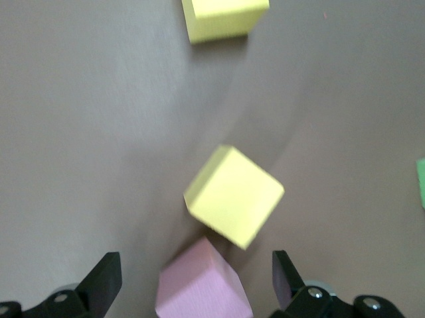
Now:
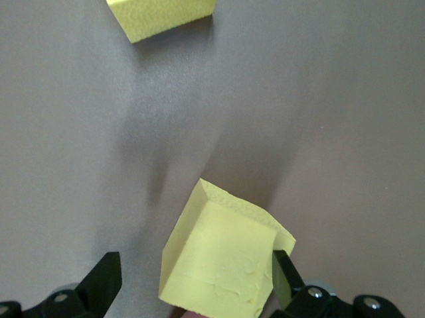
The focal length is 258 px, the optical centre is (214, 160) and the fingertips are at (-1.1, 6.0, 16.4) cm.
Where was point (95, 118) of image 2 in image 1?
[154, 88]
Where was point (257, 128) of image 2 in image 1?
[266, 117]
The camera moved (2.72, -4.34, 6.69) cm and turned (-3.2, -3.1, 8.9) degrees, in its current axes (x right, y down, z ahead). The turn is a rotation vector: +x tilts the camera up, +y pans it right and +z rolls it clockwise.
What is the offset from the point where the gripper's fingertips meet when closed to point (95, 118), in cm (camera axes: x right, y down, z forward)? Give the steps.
Match in image 1: (154, 88)
Lens distortion: small
With the camera's turn undone = (154, 88) rotated by (3.2, 3.1, -8.9) degrees = (156, 82)
Shift in x = 156 − 95 = 61 px
Pixels from centre = 156 − 214 = -58 px
Depth = (focal length × move right − pixels from centre × move ahead) ÷ shift = (258 × 2.72 − (-58) × 6.69) ÷ 61 = (701.76 − (-388.02)) ÷ 61 = 1089.78 ÷ 61 = 17.9 cm
Right of the camera = (x − centre x) × depth ÷ focal length = (95 − 214) × 17.9 ÷ 258 = -8.3 cm
Down from the camera = (y − centre y) × depth ÷ focal length = (118 − 160) × 17.9 ÷ 258 = -2.9 cm
From the fingertips = (right, down, depth) − fingertips = (-8.3, -2.9, 17.9) − (-1.1, 6.0, 16.4) = (-7.2, -8.9, 1.5) cm
Between the fingers? no
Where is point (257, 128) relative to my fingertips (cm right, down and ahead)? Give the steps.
Match in image 1: (266, 117)
Lens distortion: small
With the camera's turn undone = (266, 117) rotated by (3.2, 3.1, -8.9) degrees = (273, 93)
Shift in y = 93 − 128 = -35 px
Pixels from centre = 93 − 160 = -67 px
Depth = (focal length × move down − pixels from centre × move ahead) ÷ shift = (258 × (-4.34) − (-67) × 6.69) ÷ (-35) = (-1119.72 − (-448.23)) ÷ (-35) = -671.49 ÷ (-35) = 19.2 cm
Right of the camera = (x − centre x) × depth ÷ focal length = (257 − 214) × 19.2 ÷ 258 = 3.2 cm
Down from the camera = (y − centre y) × depth ÷ focal length = (128 − 160) × 19.2 ÷ 258 = -2.4 cm
From the fingertips = (right, down, depth) − fingertips = (3.2, -2.4, 19.2) − (-1.1, 6.0, 16.4) = (4.3, -8.4, 2.8) cm
Between the fingers? no
